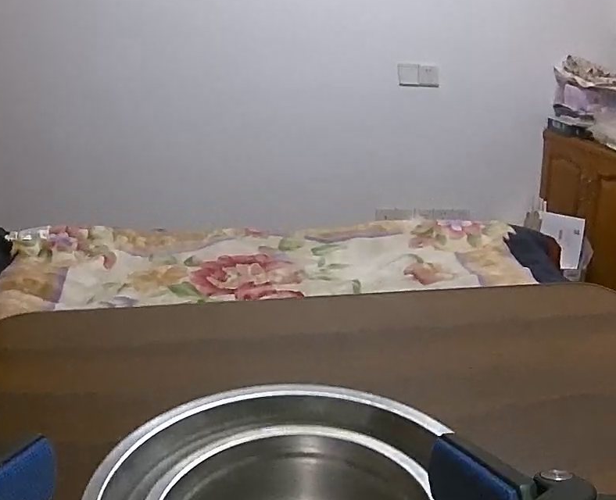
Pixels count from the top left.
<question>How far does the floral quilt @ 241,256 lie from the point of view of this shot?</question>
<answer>1.42 m</answer>
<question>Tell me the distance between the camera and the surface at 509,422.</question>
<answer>0.37 m</answer>
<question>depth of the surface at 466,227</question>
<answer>1.60 m</answer>
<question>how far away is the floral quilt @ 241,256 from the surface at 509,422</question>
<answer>1.09 m</answer>
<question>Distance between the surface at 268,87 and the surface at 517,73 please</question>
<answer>1.02 m</answer>
